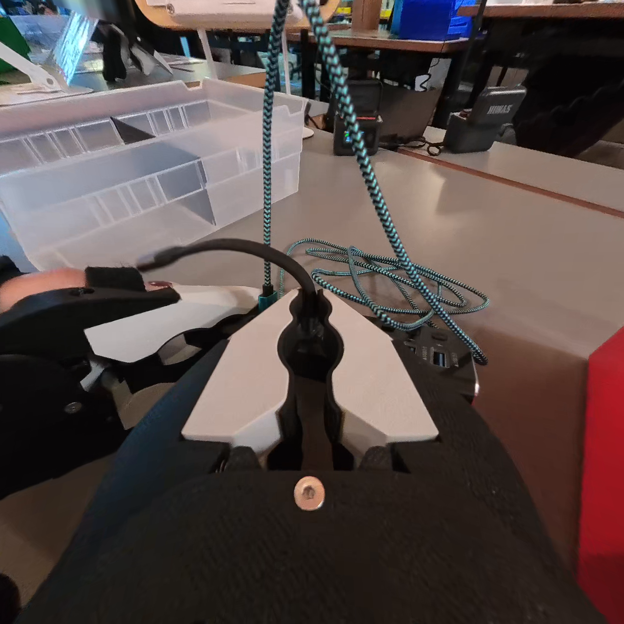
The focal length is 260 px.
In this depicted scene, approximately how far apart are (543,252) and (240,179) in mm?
330

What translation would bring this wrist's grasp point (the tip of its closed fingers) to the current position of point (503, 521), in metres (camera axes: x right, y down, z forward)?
(0.037, 0.053, -0.104)

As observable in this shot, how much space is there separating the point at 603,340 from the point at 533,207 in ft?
0.694

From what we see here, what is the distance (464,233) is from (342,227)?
0.139m

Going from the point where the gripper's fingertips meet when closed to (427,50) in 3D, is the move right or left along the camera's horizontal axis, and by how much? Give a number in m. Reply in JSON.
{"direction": "right", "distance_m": 0.577}

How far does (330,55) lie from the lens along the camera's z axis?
0.071 metres

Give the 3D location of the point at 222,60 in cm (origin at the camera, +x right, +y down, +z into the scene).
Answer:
(-87.7, -245.7, 255.5)

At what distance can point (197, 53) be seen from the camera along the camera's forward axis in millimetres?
2878

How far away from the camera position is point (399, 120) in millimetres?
519

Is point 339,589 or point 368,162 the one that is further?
point 368,162

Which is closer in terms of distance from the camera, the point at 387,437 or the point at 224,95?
the point at 387,437

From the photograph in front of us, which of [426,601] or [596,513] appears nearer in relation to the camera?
[426,601]

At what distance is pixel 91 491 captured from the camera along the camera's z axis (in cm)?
14.0

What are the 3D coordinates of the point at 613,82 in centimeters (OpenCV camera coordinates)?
(117.2, -89.4, 101.8)

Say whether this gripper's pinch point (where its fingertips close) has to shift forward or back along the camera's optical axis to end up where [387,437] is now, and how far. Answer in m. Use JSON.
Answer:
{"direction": "back", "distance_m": 0.090}

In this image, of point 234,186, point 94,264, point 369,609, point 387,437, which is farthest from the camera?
point 234,186

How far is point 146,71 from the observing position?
0.672m

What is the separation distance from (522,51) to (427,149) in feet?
4.293

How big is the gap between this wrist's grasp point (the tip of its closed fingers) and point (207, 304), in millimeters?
58

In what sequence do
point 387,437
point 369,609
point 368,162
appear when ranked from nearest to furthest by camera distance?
1. point 369,609
2. point 387,437
3. point 368,162

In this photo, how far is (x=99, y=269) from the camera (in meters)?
0.134

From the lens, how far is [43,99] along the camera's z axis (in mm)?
498

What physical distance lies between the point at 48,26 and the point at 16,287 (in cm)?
204.0

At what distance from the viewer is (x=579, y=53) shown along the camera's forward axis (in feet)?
3.395

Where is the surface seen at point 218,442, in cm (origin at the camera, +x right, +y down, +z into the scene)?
(-2.3, 3.2, 6.3)

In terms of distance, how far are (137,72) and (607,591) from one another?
1161mm

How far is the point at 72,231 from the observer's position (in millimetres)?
201
